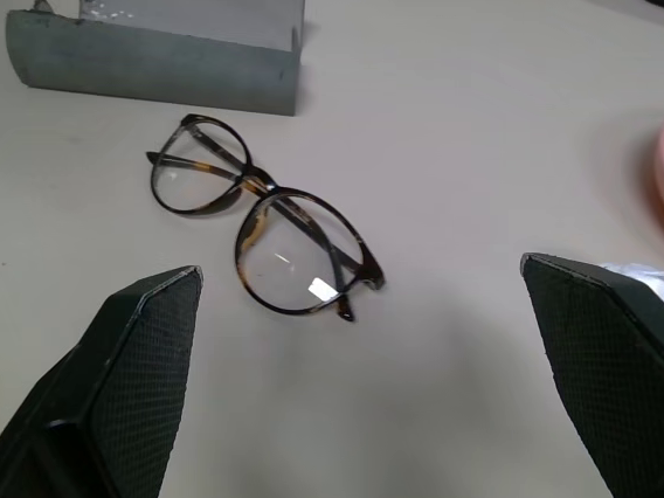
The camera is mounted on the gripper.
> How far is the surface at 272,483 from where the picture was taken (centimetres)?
About 11.7 centimetres from the camera.
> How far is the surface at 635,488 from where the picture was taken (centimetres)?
About 6.6 centimetres from the camera.
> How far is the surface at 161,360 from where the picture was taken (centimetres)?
About 7.6 centimetres from the camera.
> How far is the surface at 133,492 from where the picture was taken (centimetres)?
About 6.5 centimetres from the camera.
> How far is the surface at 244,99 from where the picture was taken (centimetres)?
About 25.7 centimetres from the camera.
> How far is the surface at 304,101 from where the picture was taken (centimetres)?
About 27.7 centimetres from the camera.
